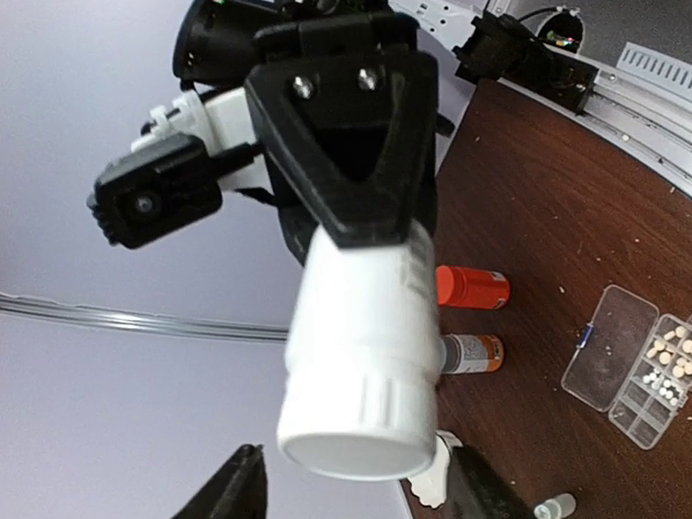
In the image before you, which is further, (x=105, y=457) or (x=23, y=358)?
(x=23, y=358)

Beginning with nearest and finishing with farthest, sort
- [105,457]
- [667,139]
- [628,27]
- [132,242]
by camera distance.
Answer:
[132,242] < [667,139] < [628,27] < [105,457]

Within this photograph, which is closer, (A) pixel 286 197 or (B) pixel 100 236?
(A) pixel 286 197

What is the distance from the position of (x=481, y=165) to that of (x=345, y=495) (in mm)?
666

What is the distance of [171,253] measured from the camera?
0.779 m

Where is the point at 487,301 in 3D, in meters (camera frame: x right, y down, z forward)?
(0.193, 0.056, 0.505)

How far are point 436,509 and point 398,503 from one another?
0.443 ft

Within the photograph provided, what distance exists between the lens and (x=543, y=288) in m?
0.461

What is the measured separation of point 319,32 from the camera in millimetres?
125

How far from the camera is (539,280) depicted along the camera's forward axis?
0.469 m

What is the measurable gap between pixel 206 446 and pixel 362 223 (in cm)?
76.0

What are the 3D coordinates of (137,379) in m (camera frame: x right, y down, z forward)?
(-0.456, 0.260, 0.739)

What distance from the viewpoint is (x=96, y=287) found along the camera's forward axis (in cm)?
78.1

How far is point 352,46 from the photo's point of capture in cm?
12.9

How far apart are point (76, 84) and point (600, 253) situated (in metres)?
0.826

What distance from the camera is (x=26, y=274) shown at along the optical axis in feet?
2.321

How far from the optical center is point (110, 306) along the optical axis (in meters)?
0.825

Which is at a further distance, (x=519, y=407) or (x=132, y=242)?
(x=519, y=407)

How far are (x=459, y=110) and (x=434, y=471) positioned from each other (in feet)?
2.205

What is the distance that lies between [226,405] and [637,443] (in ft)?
2.450

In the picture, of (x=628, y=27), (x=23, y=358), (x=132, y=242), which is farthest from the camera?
(x=23, y=358)

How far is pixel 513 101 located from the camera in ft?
1.769

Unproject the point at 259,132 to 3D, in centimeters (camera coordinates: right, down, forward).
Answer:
(-2.8, -4.2, 12.1)
